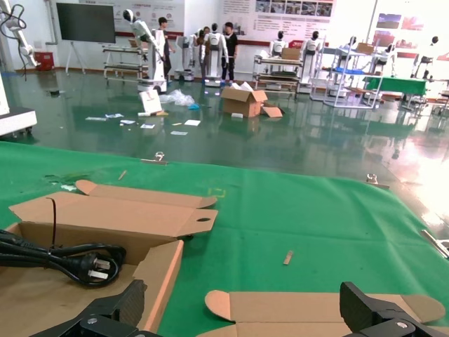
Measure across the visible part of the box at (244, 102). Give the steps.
Actual size ≈ 55.5 cm
Opposite edges: (223, 101), (260, 104)
Size in the image = sqrt((260 - 223)^2 + (104 - 101)^2) = 37 px
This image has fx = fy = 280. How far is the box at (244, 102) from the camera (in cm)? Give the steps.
Distance from the camera = focal length * actual size / size in the image = 280 * 55.5 / 37 = 420.0 cm
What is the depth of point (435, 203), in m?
2.294
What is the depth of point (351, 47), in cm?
456.6
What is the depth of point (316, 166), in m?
2.831
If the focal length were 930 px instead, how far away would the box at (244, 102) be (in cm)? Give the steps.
Distance from the camera = focal length * actual size / size in the image = 930 * 55.5 / 37 = 1395.0 cm
